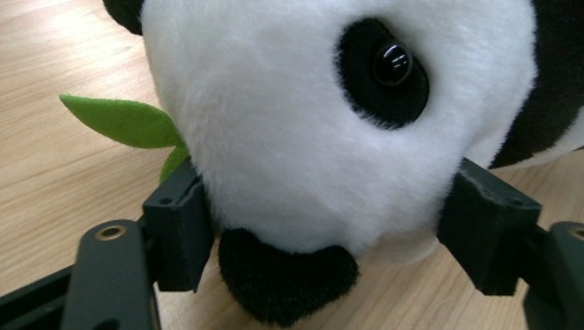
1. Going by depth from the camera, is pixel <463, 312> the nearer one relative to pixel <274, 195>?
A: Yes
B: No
B
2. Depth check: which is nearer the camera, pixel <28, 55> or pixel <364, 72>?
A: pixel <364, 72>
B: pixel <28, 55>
A
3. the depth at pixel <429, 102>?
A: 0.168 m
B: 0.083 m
B
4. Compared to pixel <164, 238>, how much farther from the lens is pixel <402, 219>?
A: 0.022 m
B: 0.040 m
A
